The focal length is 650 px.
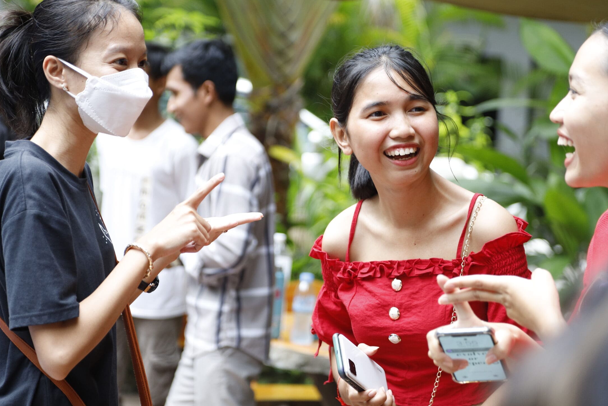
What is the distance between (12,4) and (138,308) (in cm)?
201

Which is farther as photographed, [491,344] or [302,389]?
[302,389]

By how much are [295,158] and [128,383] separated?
2.25 m

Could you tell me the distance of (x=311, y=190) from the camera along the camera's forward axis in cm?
563

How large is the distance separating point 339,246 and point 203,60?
67.8 inches

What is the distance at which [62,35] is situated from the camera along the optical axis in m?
1.64

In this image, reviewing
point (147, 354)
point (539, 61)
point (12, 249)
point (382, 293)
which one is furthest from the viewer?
point (539, 61)

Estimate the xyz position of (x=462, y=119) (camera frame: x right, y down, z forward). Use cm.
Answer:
(286, -150, 1191)

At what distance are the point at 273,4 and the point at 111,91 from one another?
340 cm

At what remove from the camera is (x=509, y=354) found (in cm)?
126

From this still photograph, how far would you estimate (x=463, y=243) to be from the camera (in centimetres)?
179

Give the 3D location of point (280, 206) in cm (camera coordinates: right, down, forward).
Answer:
(-20, 3, 555)

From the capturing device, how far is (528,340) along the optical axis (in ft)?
4.27

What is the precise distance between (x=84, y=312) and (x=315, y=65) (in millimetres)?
10371

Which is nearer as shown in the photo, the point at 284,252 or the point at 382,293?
the point at 382,293

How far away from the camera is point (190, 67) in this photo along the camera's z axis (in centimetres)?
331

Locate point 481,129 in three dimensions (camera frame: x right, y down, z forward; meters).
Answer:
(2.03, -0.84, 7.59)

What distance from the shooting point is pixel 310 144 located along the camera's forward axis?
661 centimetres

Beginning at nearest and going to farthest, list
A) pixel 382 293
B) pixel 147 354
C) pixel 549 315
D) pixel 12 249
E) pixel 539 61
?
1. pixel 549 315
2. pixel 12 249
3. pixel 382 293
4. pixel 147 354
5. pixel 539 61

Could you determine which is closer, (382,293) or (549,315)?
(549,315)

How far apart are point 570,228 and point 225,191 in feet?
7.23

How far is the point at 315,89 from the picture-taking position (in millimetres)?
11805

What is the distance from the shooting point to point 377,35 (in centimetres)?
1022
